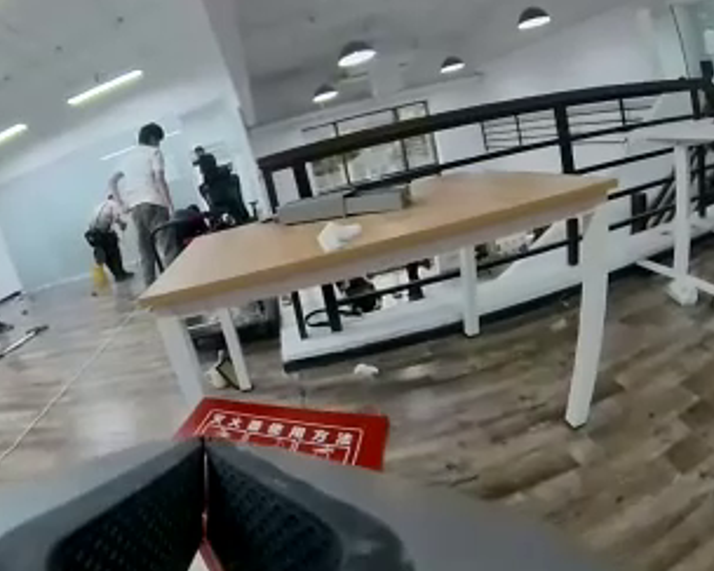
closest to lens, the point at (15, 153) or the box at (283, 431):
box at (283, 431)
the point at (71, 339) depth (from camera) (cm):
242.3
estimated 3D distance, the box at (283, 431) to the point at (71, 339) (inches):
118.1
